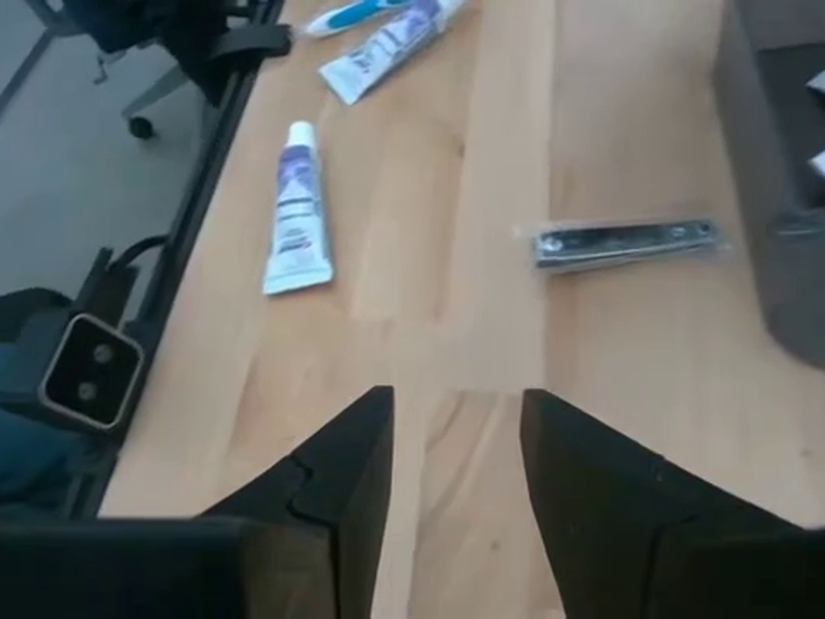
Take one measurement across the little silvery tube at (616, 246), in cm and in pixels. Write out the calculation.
Real size ≈ 8.0 cm
Edges: (533, 251), (718, 240)
Size in pixels = √((718 - 533)² + (251 - 240)²) = 185 px
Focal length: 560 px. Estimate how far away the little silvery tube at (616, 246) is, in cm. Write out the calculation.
Distance from the camera = focal length · real size / size in pixels = 560 · 8.0 / 185 = 24.2 cm
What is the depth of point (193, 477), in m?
0.24
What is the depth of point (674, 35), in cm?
30.6
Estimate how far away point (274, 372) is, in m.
0.26
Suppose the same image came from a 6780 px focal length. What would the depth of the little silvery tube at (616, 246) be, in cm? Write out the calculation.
Distance from the camera = focal length · real size / size in pixels = 6780 · 8.0 / 185 = 293.2 cm
